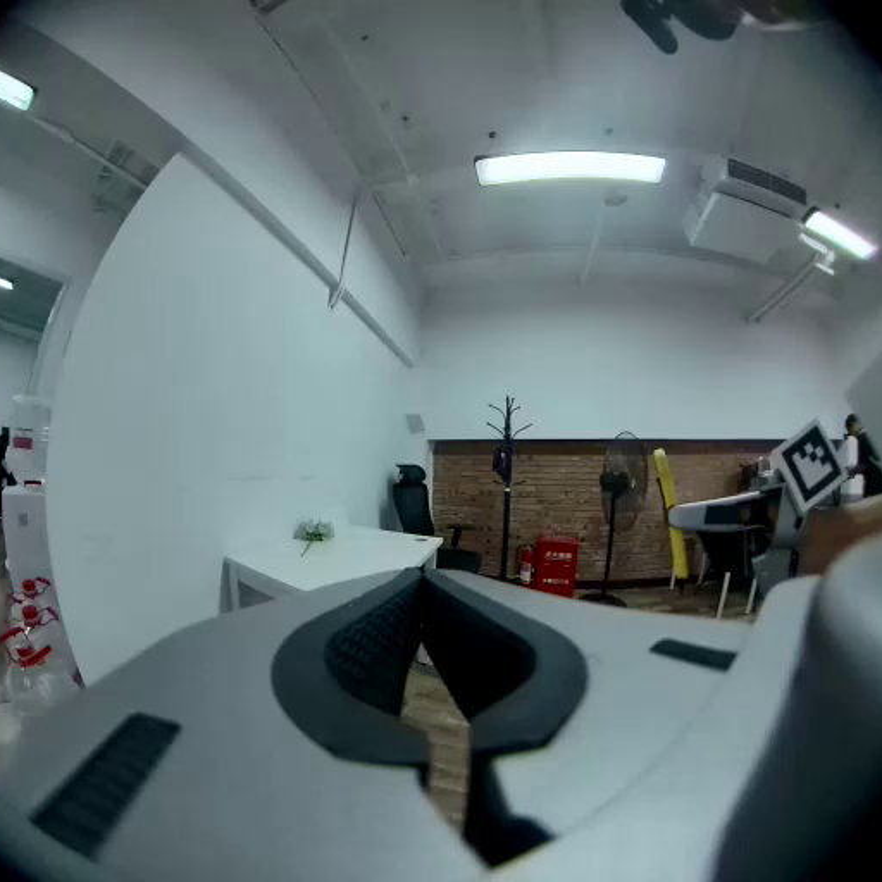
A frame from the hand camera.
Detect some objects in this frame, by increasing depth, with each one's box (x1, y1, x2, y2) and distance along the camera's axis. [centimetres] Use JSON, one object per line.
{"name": "red plastic crate", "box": [532, 536, 579, 598], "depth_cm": 209.4}
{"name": "black office chair", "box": [393, 465, 481, 574], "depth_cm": 210.2}
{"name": "black coat rack", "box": [488, 396, 532, 581], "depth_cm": 214.7}
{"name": "red fire extinguisher", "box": [519, 544, 534, 586], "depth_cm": 224.6}

